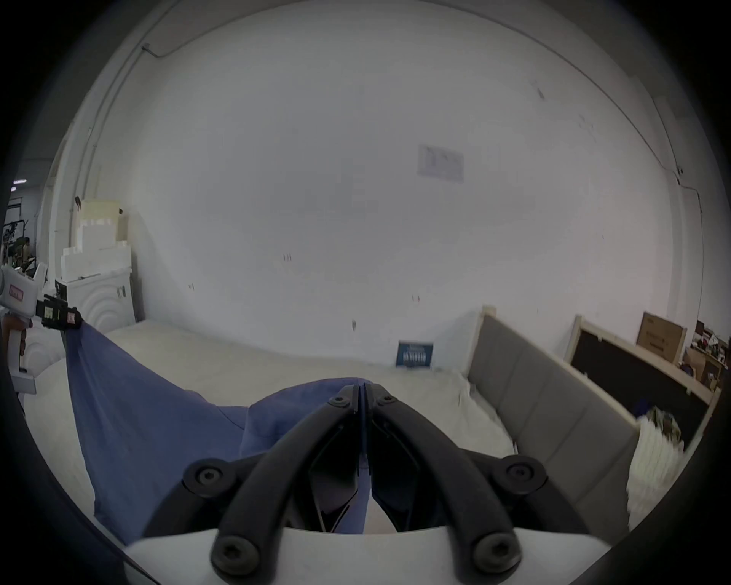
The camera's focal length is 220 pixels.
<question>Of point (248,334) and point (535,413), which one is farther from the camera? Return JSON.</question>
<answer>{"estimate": "point (248,334)"}</answer>
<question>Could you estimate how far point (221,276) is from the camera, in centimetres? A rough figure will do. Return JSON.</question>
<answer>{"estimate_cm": 99}</answer>
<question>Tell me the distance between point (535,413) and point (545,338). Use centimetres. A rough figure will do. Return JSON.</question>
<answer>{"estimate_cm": 87}</answer>
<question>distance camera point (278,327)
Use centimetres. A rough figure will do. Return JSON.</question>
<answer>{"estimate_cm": 103}</answer>
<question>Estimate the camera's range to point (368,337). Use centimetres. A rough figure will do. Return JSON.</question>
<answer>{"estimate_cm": 103}</answer>
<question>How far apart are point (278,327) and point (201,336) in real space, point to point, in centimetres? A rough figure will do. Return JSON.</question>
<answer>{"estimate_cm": 51}</answer>
